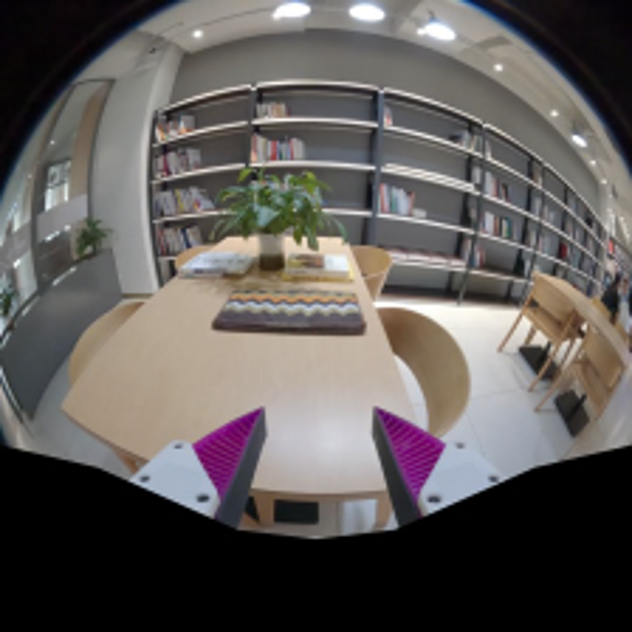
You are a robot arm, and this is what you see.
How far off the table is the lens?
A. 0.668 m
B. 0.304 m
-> B.
